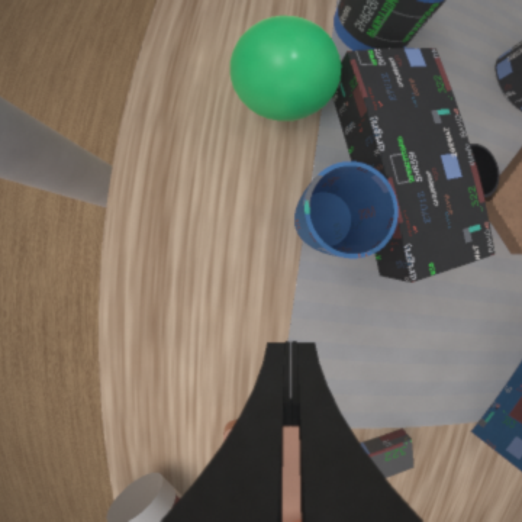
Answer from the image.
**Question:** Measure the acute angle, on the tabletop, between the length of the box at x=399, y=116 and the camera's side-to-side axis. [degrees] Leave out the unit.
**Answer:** 75

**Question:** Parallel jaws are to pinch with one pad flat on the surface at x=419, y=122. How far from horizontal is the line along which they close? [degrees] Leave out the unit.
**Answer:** 90

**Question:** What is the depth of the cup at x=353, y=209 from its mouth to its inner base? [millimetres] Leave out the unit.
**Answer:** 64

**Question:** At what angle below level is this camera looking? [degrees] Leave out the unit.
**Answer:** 87

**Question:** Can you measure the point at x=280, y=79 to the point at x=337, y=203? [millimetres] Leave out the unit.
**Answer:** 95

